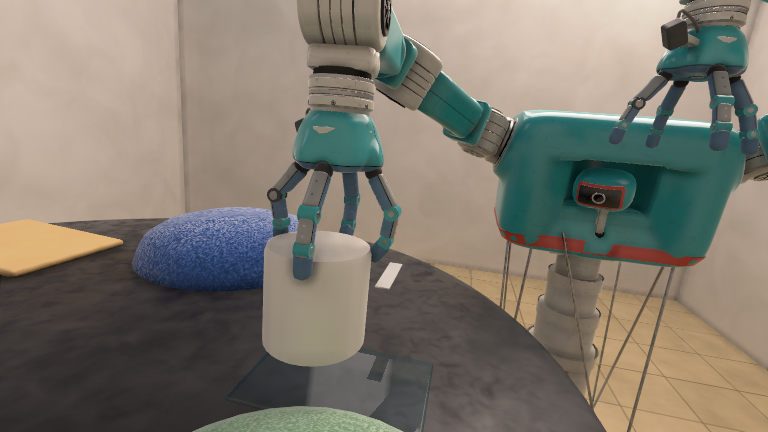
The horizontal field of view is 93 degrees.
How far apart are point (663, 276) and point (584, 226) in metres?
2.489

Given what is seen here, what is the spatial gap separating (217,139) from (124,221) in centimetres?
253.6

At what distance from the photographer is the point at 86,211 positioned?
254.6cm

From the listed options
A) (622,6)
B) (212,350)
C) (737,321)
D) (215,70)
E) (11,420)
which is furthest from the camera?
(215,70)

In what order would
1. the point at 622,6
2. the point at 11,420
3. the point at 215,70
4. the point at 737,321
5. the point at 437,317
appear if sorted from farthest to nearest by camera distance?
1. the point at 215,70
2. the point at 622,6
3. the point at 737,321
4. the point at 437,317
5. the point at 11,420

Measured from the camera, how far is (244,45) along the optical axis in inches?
118.68

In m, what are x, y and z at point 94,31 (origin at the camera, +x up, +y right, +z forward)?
(1.236, -1.939, 2.444)

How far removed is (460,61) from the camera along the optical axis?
2.676 meters

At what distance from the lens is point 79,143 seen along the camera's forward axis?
2.442m

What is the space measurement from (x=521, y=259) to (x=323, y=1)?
2855 mm

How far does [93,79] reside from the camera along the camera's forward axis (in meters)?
2.477

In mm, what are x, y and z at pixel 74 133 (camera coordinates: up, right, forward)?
(543, -2039, 2403)

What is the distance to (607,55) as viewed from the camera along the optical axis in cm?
246.6

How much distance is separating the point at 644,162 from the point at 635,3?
2390 mm

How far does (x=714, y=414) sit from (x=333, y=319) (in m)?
1.985

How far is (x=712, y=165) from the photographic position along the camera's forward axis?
2.237ft

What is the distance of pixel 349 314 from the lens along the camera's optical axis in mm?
323

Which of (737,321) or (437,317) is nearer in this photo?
(437,317)

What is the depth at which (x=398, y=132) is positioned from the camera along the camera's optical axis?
2.877 meters

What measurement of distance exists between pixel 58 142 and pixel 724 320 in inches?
167.58

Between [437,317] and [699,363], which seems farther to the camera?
[699,363]

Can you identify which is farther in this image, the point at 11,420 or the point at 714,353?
the point at 714,353

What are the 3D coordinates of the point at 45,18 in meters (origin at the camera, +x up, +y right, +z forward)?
(1.170, -2.006, 2.161)
